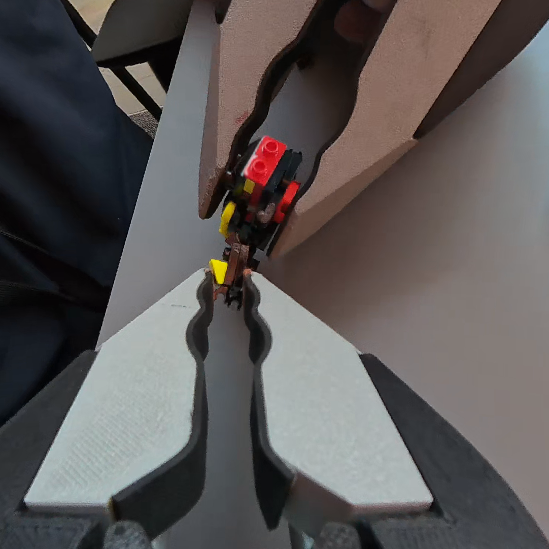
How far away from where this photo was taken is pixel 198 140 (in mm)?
255

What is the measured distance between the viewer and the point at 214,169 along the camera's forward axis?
0.485 ft

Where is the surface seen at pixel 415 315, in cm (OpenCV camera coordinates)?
(5.3, 1.8, 16.7)

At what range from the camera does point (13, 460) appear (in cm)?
6.2

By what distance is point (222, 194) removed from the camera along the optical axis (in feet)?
0.522

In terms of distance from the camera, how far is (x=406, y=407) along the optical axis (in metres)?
0.083

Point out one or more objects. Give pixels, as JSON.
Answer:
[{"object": "yellow wedge", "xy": [218, 270]}]

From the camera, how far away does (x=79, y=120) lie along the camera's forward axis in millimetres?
264

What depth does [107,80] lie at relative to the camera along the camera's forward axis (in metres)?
1.545

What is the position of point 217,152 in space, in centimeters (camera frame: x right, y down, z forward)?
(-2.2, -4.1, 14.6)

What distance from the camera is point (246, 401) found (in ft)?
0.581
